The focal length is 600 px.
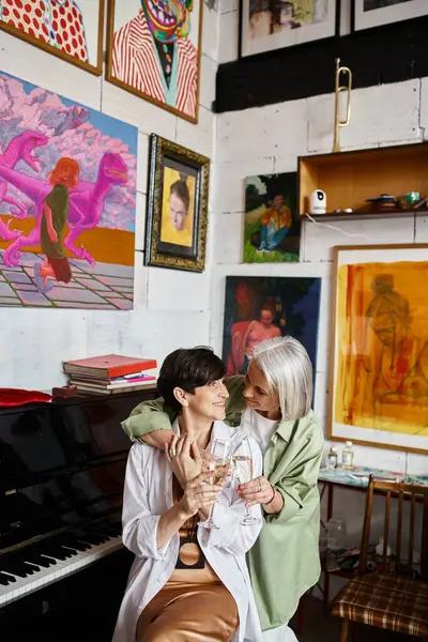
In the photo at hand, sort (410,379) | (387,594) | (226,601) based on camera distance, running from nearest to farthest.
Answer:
1. (226,601)
2. (387,594)
3. (410,379)

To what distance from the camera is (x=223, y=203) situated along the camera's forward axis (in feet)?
13.4

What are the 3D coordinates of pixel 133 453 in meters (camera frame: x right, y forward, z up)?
(-0.29, 2.11, -0.47)

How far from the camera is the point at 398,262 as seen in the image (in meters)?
3.37

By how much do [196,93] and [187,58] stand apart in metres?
0.22

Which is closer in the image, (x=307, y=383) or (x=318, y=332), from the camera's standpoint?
(x=307, y=383)

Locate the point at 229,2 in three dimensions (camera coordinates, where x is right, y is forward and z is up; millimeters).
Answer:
(105, 4051, 2159)

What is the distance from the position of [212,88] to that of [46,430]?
8.99 ft

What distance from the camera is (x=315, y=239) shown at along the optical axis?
145 inches

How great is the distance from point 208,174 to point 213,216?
282 millimetres

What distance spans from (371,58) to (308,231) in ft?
3.47

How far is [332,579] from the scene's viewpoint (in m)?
3.63

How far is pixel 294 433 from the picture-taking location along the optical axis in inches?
86.9

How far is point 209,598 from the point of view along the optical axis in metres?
1.95

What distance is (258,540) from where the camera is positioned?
7.05 ft

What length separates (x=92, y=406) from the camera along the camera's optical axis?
2.58m

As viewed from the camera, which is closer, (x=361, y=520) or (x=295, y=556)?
(x=295, y=556)

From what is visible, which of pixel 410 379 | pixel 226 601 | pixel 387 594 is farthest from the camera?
pixel 410 379

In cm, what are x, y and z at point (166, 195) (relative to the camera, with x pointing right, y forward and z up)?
(-29, 363, 76)

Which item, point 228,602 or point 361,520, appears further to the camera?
point 361,520

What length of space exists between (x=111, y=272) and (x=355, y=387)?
1556 millimetres

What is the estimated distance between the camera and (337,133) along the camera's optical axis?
3510 mm

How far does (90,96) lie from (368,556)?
286cm
